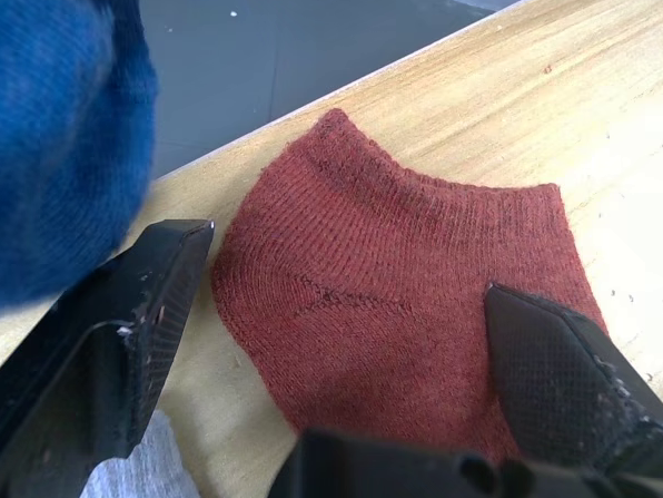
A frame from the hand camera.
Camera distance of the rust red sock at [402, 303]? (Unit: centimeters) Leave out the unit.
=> 10.3
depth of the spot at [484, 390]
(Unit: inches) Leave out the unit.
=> 3.9
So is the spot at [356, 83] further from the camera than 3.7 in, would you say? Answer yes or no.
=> Yes.
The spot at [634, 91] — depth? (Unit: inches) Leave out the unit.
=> 5.7
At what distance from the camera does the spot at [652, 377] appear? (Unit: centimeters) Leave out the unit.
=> 11.1
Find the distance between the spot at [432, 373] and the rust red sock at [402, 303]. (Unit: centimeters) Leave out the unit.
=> 1.7
